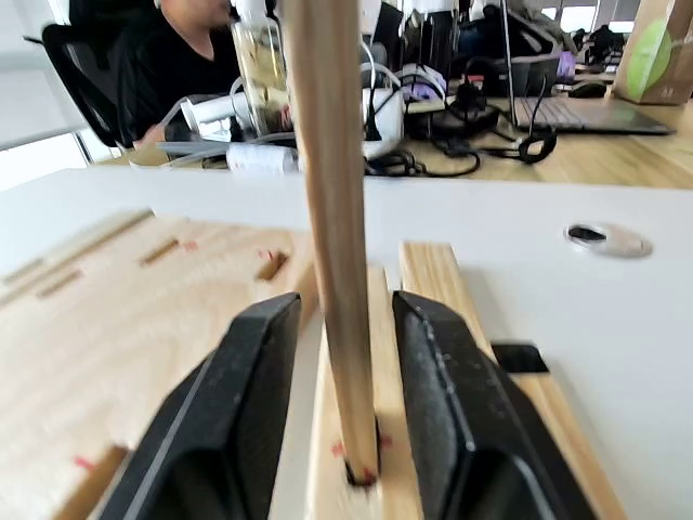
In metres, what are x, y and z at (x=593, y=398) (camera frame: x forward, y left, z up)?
(0.150, -0.113, -0.054)

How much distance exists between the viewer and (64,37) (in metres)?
0.939

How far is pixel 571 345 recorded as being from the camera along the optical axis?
0.578 ft

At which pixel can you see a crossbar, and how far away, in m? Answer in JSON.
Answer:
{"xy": [324, 163], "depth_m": 0.065}

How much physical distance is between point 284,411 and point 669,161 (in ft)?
1.955

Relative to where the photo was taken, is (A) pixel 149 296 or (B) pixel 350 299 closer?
(B) pixel 350 299

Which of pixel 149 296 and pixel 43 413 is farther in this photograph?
pixel 149 296

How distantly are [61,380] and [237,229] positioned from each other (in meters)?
0.147

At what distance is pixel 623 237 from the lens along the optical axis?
10.16 inches

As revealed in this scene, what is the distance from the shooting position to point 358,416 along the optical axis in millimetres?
97

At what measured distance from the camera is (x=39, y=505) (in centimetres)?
10.1

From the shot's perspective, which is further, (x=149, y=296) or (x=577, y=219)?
(x=577, y=219)

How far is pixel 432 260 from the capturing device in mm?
210

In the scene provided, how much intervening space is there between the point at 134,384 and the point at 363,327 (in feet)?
0.357

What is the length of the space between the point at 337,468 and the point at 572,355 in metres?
0.136

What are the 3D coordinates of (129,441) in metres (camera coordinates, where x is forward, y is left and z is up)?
(0.117, 0.077, -0.057)

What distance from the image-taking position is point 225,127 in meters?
0.587

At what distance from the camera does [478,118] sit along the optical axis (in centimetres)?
61.9
